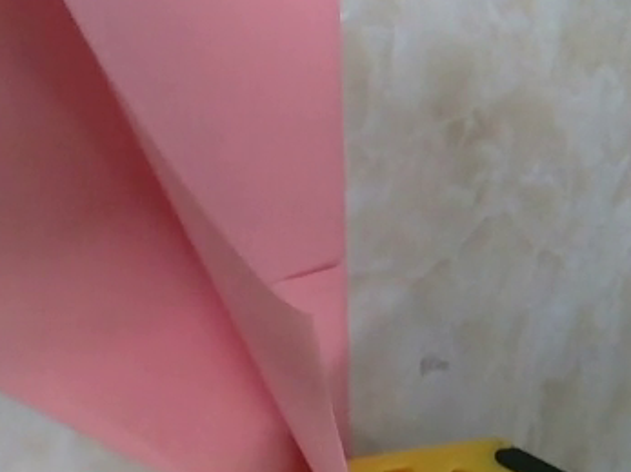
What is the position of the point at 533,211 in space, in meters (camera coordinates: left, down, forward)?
(-0.071, -0.008, 0.246)

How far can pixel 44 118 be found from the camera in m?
0.122

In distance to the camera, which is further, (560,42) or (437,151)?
(560,42)

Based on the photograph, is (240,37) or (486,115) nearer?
(240,37)

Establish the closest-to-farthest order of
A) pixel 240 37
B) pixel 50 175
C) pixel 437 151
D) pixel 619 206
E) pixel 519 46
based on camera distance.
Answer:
pixel 50 175
pixel 240 37
pixel 437 151
pixel 519 46
pixel 619 206

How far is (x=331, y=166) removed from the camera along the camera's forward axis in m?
0.175

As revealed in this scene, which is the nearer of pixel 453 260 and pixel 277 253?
pixel 277 253

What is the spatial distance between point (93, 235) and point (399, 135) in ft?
0.299

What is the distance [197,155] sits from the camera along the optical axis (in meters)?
0.147

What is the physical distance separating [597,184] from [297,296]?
0.505 feet

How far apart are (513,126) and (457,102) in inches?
1.24

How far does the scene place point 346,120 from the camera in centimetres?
17.7

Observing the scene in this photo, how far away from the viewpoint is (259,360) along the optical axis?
0.541ft

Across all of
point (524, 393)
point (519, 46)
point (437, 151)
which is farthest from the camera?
point (524, 393)

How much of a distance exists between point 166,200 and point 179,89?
0.073 feet

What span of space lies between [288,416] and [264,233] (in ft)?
0.149

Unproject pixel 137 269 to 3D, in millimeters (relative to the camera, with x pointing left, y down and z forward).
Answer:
(35, 7, 139)

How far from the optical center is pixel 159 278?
0.470ft

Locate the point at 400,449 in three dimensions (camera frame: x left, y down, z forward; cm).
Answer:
(-2.4, 6.2, 20.9)

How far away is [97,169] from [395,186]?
0.287ft

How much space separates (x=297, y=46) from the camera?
6.40 inches

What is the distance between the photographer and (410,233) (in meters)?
0.200

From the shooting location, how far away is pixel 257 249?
0.161m
